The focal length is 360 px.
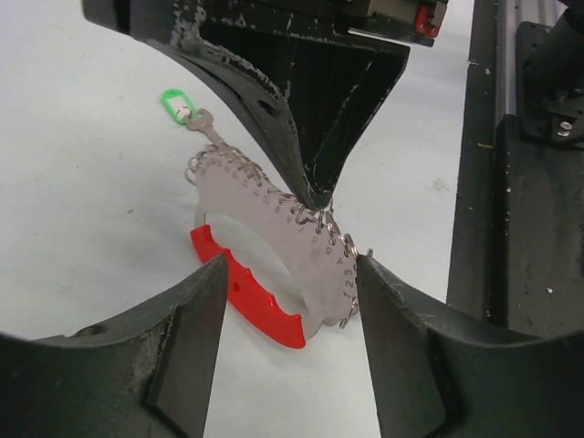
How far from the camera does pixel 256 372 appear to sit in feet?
0.732

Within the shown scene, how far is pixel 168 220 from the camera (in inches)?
10.82

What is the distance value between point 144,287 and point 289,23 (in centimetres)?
21.2

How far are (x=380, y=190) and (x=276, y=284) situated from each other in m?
0.121

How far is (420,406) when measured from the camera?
0.076m

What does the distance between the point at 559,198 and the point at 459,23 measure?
26.7 centimetres

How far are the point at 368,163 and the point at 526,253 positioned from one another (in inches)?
5.69

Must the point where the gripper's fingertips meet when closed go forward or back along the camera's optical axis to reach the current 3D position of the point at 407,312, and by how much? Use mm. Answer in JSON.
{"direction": "back", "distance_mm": 62}

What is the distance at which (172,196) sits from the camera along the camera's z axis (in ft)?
0.938

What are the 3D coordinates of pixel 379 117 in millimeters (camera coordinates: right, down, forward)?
(82, -102, 347)

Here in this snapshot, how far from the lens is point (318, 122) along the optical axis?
5.48 inches

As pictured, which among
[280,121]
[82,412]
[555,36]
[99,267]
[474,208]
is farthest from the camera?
[555,36]

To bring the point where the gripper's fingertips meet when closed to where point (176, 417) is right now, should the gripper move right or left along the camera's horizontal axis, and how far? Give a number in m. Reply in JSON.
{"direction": "left", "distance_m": 0.027}

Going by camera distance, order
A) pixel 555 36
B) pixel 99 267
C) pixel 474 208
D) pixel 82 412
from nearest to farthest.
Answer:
pixel 82 412 → pixel 99 267 → pixel 474 208 → pixel 555 36

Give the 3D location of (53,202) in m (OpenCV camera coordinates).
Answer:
(-0.190, -0.015, 0.277)

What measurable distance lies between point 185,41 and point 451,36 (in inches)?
17.73

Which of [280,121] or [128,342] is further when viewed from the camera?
[280,121]

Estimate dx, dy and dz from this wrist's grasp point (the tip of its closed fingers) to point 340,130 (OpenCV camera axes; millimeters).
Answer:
(21, -56, 1)

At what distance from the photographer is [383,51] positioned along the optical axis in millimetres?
123

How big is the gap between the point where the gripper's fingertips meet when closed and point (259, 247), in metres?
0.120

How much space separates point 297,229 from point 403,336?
113 mm

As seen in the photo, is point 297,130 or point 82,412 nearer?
point 82,412

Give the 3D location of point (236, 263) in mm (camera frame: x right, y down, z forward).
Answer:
(-39, 28, 239)

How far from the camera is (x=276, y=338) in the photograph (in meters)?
0.225

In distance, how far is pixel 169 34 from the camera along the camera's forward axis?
0.072m

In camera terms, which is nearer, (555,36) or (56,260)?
(56,260)

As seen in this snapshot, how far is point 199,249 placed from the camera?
0.258m
